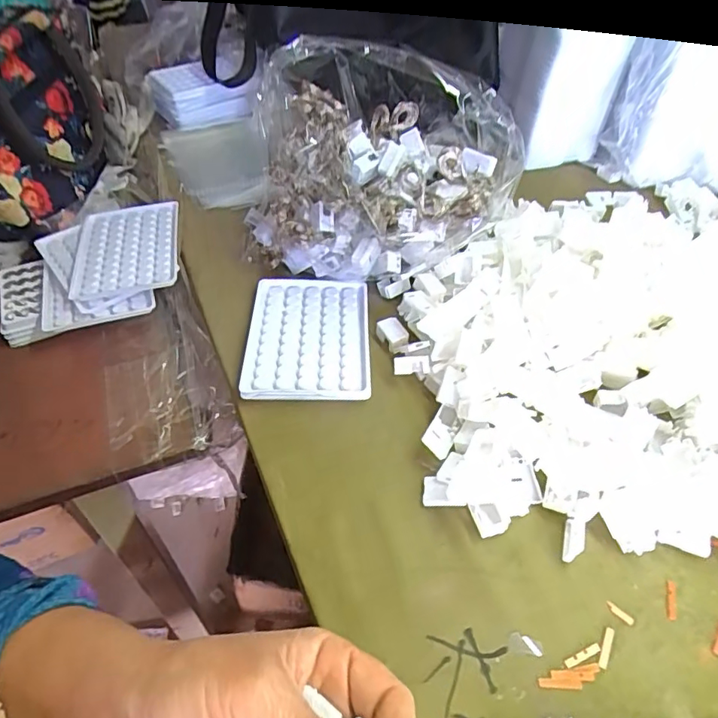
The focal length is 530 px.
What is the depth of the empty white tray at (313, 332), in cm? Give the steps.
Edge pixels: (246, 339), (369, 339)
Real size ≈ 9.9 cm
Size in pixels = 369 − 246 = 123 px
Distance = focal length × real size ÷ size in pixels = 530 × 9.9 ÷ 123 = 42.7 cm
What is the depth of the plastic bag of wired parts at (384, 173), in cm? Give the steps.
Edge pixels: (267, 159), (524, 159)
Real size ≈ 22.1 cm
Size in pixels = 524 − 267 = 257 px
Distance = focal length × real size ÷ size in pixels = 530 × 22.1 ÷ 257 = 45.6 cm
